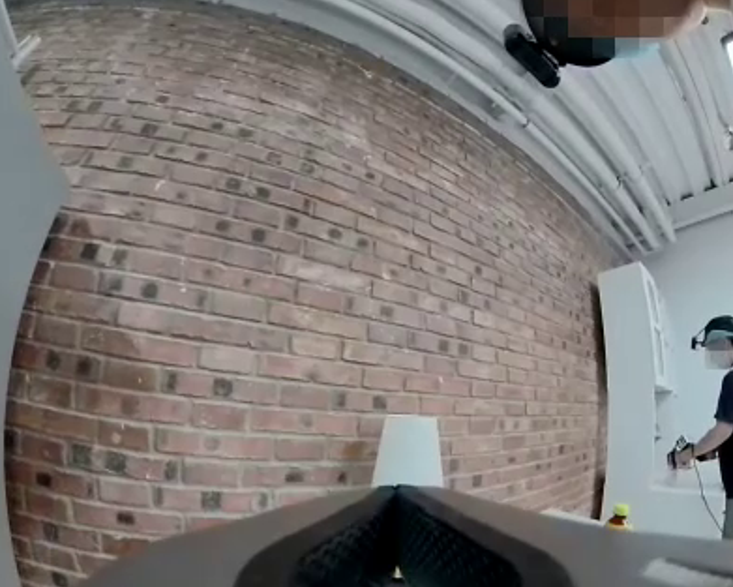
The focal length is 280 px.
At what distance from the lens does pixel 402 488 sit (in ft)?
0.297

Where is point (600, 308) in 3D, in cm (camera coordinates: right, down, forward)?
(148.5, 3.8, 145.9)

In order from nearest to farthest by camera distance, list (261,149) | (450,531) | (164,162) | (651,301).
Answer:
(450,531) < (164,162) < (261,149) < (651,301)

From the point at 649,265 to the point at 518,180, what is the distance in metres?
2.091

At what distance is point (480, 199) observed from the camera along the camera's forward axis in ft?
3.665

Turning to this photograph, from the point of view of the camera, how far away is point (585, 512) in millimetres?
920

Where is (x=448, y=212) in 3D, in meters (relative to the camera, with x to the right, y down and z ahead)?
(0.290, -0.297, 0.994)

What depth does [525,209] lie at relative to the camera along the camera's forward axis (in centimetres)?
128.7

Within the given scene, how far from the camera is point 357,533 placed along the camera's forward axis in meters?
0.069

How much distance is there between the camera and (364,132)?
3.070 feet

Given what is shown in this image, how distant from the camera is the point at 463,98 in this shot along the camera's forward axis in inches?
53.51

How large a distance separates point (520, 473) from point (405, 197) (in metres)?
1.055

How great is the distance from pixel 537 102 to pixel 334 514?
1739 millimetres

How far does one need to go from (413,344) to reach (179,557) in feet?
2.431

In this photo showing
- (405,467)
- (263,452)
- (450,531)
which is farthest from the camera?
(263,452)

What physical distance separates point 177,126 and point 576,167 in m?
1.999

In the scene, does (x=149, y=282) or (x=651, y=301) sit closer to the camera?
(x=149, y=282)

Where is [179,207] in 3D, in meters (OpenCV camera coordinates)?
(-0.434, -0.212, 0.611)

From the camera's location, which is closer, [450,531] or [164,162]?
[450,531]

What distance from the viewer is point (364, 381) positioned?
667 millimetres

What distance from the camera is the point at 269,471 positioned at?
1.688 feet

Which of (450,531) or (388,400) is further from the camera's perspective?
(388,400)

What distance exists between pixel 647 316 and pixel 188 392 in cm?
192.4
